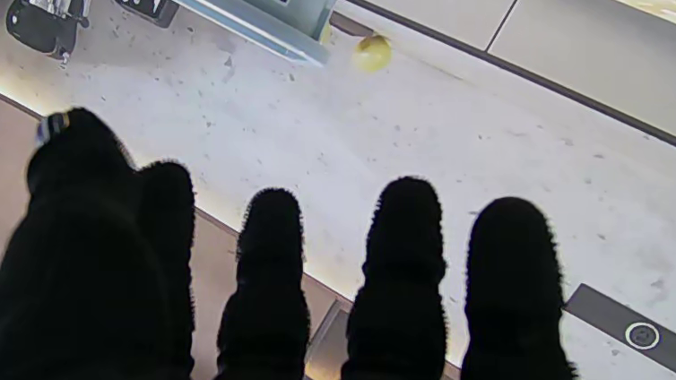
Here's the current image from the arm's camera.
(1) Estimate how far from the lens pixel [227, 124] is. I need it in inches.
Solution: 25.2 in
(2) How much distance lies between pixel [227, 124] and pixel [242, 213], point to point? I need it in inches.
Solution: 4.8 in
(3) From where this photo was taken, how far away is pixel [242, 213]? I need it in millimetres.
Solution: 652 mm
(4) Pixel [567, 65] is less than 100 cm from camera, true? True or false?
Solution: true
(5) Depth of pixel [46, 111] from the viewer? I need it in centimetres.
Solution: 68.8 cm
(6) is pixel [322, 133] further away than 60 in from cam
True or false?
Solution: false
